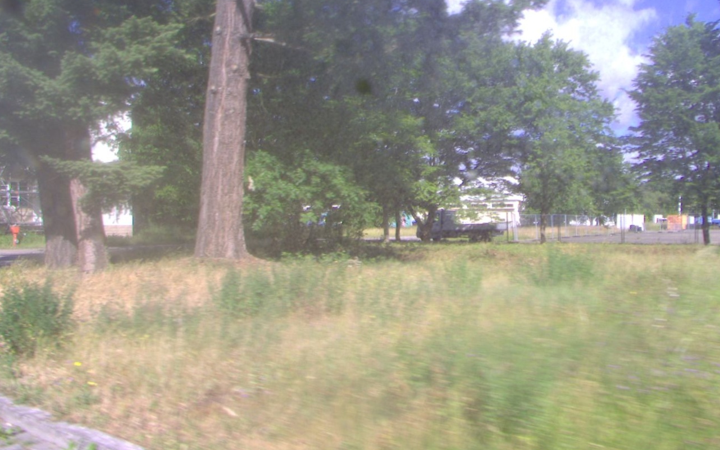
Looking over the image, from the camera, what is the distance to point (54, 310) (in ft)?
20.8

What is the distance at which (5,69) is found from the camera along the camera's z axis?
9.53m

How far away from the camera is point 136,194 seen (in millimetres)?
11231

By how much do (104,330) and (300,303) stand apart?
2467 millimetres

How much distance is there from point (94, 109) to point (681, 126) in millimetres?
19885

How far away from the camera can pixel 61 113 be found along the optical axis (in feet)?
32.9

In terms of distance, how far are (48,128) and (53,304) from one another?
6.20 metres

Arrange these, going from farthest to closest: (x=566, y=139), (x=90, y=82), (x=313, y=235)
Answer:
(x=566, y=139) > (x=313, y=235) > (x=90, y=82)

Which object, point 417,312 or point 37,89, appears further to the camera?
point 37,89

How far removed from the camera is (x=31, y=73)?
9.80m

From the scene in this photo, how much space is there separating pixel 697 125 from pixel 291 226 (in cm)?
1540

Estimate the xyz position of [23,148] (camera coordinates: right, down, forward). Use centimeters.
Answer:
(-645, -142, 1160)

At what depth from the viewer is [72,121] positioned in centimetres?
1074

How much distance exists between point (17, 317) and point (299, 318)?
9.35 ft

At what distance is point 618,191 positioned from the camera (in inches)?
875

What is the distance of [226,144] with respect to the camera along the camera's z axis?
12.5 m

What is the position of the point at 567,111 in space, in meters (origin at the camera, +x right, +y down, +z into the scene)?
(10.51, -5.54, 26.89)

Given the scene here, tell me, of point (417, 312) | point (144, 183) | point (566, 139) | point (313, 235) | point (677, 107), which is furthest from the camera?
point (566, 139)

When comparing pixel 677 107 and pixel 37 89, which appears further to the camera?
pixel 677 107

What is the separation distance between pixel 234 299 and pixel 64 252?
701 centimetres

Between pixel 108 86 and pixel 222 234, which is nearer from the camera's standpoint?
pixel 108 86

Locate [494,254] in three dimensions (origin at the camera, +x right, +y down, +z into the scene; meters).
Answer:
(4.31, 0.90, 17.22)

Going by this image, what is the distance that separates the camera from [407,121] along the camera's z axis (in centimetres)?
2242
